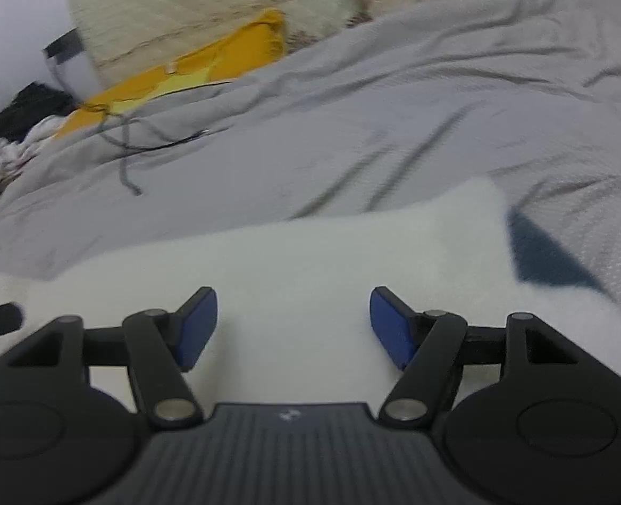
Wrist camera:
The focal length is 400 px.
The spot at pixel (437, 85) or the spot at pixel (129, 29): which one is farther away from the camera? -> spot at pixel (129, 29)
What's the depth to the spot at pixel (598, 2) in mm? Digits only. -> 532
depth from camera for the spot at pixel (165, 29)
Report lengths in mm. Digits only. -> 915
